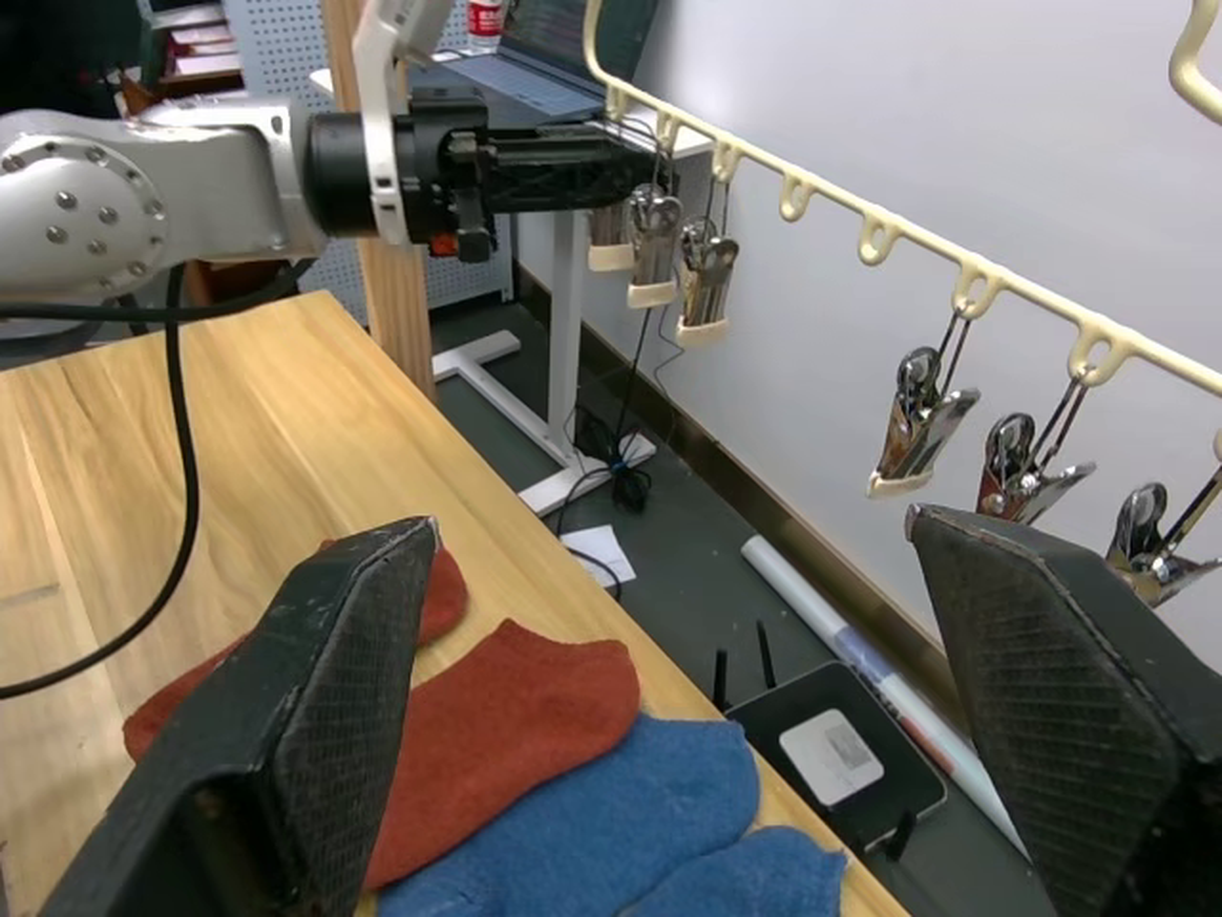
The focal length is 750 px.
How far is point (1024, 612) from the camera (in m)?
0.08
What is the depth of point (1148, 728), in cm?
6.1
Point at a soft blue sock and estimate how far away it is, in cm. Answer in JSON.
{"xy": [613, 826], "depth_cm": 32.2}
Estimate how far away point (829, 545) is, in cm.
122.5
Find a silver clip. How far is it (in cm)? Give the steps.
Pixel: (936, 425)
Endpoints: (894, 400), (963, 418)
Size in the image = sqrt((963 - 894)^2 + (418 - 400)^2) = 71 px
True size: about 2.5 cm
Distance from the camera = focal length * true size / size in the image = 750 * 2.5 / 71 = 26.4 cm
